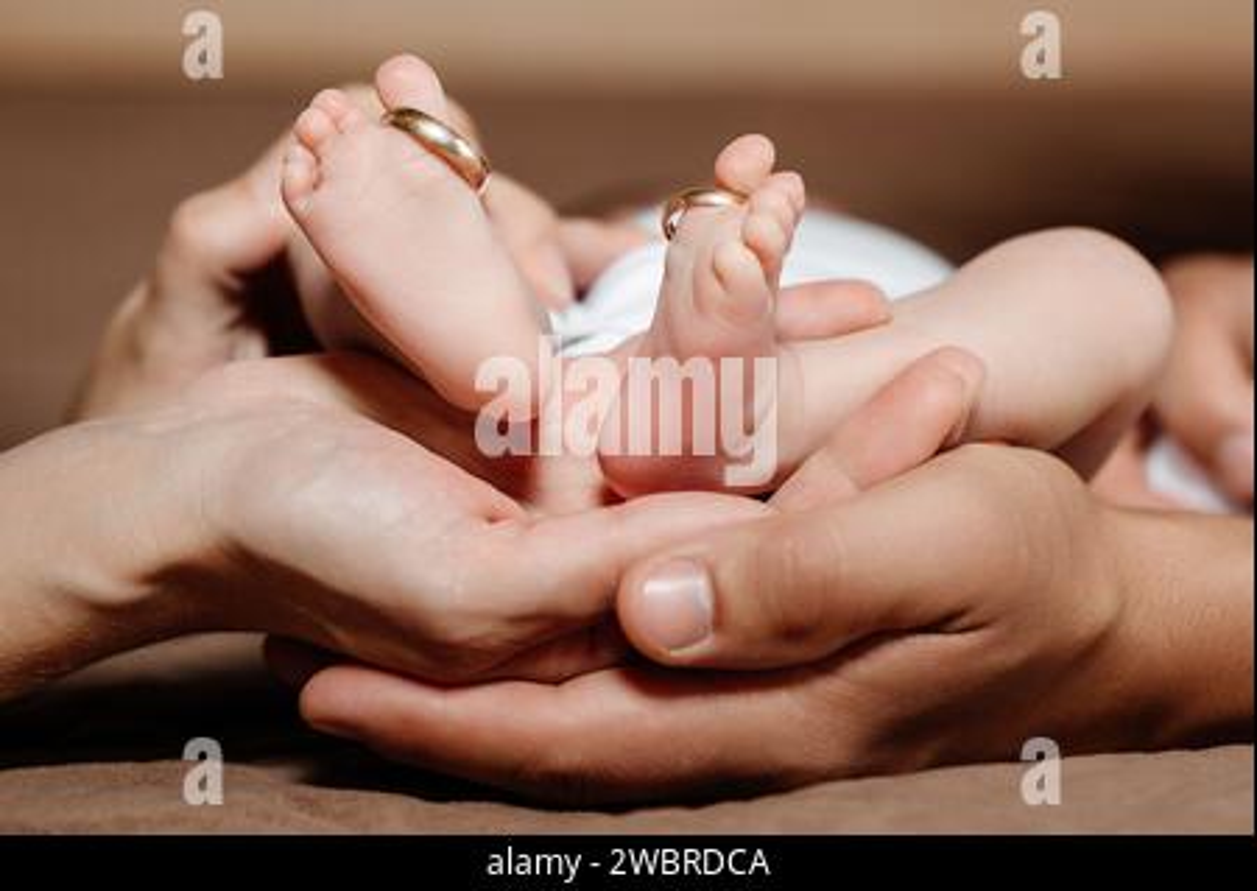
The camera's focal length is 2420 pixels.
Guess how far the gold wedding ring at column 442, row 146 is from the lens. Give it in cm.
43.6 cm.

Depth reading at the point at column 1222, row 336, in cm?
63.9 cm.

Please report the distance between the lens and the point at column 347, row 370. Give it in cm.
46.1 cm.

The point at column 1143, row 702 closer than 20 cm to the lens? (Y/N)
N.

